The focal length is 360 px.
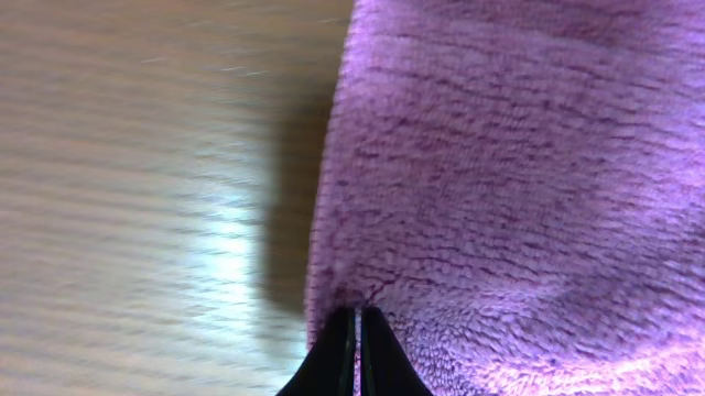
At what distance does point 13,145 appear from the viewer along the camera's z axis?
85 mm

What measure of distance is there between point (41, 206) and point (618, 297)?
0.148 metres

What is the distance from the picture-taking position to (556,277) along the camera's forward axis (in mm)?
91

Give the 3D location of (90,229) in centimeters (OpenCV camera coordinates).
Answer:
(-6.7, 0.8, 9.0)

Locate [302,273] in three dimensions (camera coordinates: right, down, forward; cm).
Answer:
(-1.4, 1.9, 9.2)

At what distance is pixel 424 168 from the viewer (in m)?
0.085

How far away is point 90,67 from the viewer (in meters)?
0.080

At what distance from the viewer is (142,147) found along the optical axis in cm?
8.4

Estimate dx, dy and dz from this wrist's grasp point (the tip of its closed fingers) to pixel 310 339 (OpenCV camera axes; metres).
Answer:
(-0.011, 0.004, 0.001)

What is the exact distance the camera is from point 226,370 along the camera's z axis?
101 millimetres

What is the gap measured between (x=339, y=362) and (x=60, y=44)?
91 mm

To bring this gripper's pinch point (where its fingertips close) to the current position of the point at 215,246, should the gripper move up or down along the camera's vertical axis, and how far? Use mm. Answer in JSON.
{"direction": "up", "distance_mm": 22}

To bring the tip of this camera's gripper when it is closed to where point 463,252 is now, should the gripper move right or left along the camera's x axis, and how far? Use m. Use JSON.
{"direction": "right", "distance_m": 0.028}

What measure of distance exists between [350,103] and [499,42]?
0.035 metres

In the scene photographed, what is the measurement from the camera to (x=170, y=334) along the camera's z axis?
9.8 cm

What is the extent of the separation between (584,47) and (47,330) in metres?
0.155

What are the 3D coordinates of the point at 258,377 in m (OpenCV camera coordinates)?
(-0.028, 0.051, 0.101)

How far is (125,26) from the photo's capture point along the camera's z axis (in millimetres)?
77

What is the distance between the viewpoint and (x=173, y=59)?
3.10 inches

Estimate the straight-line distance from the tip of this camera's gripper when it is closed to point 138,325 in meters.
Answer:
0.059

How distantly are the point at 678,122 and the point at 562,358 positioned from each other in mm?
64
